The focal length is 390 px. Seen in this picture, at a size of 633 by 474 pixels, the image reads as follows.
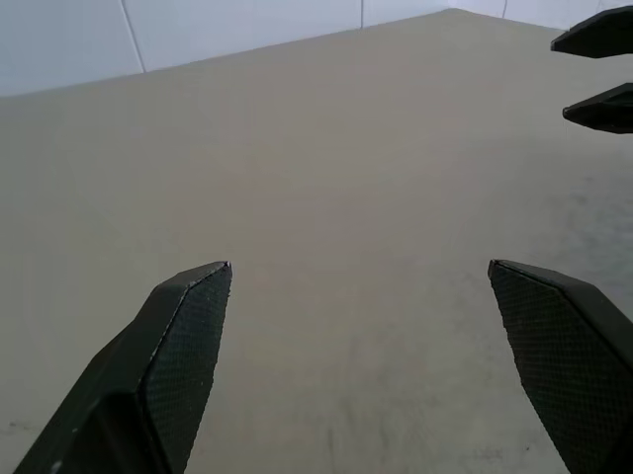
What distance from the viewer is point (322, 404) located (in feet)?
0.552

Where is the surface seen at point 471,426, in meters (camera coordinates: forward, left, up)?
(0.159, -0.063, -0.076)

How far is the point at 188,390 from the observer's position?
73 mm

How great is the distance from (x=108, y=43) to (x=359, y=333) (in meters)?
0.530

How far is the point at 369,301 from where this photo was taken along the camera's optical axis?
0.212 meters

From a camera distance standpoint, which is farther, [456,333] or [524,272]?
[456,333]

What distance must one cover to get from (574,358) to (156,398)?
0.072m

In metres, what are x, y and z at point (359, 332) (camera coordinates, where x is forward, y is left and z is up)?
(0.197, -0.021, -0.047)

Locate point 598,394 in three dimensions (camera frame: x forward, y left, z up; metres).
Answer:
(0.064, -0.046, -0.026)

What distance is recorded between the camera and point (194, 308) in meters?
0.078

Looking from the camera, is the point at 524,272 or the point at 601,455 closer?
the point at 601,455

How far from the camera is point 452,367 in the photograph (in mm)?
179

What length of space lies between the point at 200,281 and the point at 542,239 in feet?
0.777

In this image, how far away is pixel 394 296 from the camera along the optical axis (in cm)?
21.4

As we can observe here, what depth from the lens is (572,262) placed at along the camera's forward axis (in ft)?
0.758

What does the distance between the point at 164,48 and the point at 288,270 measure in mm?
466

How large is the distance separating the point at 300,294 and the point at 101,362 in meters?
0.158

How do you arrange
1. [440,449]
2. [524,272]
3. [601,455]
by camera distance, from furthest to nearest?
[440,449] → [524,272] → [601,455]

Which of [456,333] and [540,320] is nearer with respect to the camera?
[540,320]

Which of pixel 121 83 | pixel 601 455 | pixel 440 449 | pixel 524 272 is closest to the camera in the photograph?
pixel 601 455

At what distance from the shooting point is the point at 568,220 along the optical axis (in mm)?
262

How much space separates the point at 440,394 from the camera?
6.67 inches

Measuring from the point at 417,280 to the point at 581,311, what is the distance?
0.506ft
